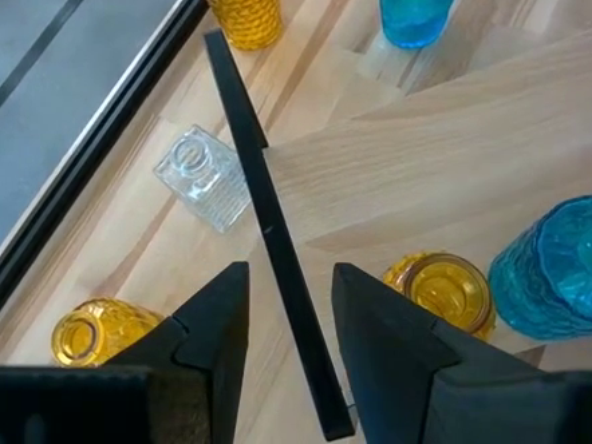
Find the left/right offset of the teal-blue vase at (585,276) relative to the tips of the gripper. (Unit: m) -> right by 0.135 metres
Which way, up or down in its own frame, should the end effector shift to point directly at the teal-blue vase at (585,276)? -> down
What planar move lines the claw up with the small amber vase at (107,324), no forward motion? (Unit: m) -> left by 0.109 metres and down by 0.114 metres
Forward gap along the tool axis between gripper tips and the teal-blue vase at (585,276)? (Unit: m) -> 0.072 metres
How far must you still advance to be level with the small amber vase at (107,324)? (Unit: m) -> 0.145 metres
